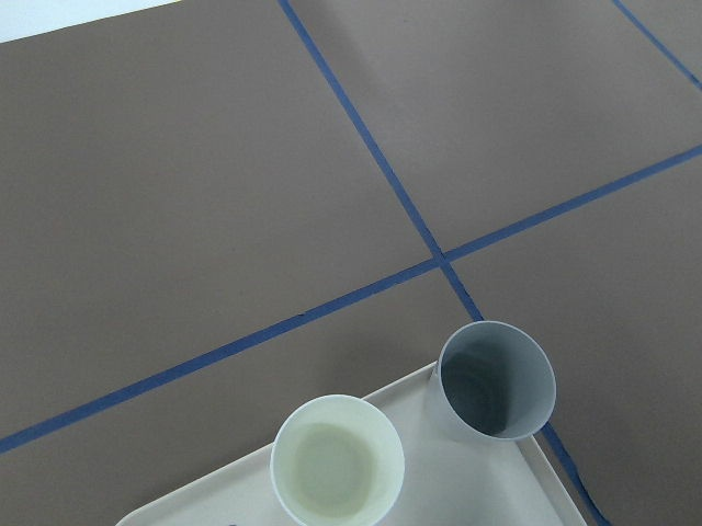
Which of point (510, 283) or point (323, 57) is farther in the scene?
point (323, 57)

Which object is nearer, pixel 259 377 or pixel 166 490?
pixel 166 490

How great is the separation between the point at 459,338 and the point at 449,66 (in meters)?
0.34

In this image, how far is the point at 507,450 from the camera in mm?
386

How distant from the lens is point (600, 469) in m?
0.39

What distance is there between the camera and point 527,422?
33.6 centimetres

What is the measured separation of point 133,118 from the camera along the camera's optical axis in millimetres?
491

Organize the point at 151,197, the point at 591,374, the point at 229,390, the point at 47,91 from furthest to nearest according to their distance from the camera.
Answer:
the point at 47,91 → the point at 151,197 → the point at 591,374 → the point at 229,390

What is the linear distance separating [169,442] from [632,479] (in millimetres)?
347

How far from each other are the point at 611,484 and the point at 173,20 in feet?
1.99

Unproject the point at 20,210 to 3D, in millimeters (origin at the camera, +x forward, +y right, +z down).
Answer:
(437, -285, -47)

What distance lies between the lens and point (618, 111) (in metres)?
0.56

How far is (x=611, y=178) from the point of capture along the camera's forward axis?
0.51 m

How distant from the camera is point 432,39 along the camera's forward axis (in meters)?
0.58

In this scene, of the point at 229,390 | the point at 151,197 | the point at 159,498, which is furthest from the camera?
the point at 151,197

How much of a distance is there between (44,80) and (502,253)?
1.557 feet

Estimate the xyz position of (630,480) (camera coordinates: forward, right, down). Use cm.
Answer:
(38.6, 21.2, 16.3)

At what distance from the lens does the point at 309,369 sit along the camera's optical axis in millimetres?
400

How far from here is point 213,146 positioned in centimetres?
48.6

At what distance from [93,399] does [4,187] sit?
0.21 meters

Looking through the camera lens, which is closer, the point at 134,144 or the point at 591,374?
the point at 591,374

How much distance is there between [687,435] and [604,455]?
7.5cm

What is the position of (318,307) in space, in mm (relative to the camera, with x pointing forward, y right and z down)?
(425, -27, 35)
